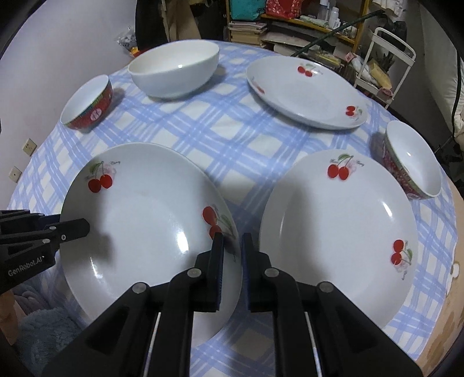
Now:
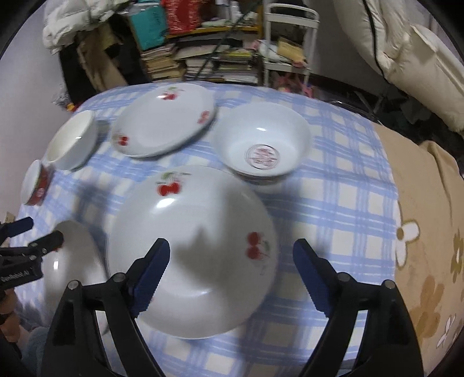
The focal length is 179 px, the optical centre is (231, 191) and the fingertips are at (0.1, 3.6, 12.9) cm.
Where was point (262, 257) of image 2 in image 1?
[404, 263]
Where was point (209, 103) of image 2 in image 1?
[354, 100]
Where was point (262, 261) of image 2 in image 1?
[403, 267]
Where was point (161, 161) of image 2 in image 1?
[319, 136]
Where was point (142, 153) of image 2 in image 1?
[294, 116]
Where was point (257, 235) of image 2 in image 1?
[403, 243]
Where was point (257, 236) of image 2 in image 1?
[403, 244]
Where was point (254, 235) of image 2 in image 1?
[399, 243]
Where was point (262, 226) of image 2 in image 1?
[410, 235]
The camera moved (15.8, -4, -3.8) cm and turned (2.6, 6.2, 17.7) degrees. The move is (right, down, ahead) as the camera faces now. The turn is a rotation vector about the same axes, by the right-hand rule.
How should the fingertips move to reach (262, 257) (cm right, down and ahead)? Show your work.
Same point in image 1: (404, 263)
Lens distortion: too large to triangulate
Estimated depth ≈ 16.5 cm
Right of the camera ≈ 3.0 cm
Down from the camera ≈ 6.4 cm
From the fingertips = (right, down, depth) − fingertips = (3.0, 6.4, 16.5) − (0.1, 3.6, 12.9) = (2.9, 2.8, 3.6) cm
Between the fingers? no
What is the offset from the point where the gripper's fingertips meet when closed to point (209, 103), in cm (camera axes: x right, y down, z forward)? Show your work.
Same point in image 1: (354, 100)
Lens distortion: too large to triangulate
Estimated depth ≈ 27.0 cm
Right of the camera ≈ -3.6 cm
Down from the camera ≈ -14.7 cm
From the fingertips = (right, down, depth) − fingertips = (-3.6, -14.7, 27.0) − (0.1, 3.6, 12.9) = (-3.7, -18.3, 14.1) cm
Between the fingers? no
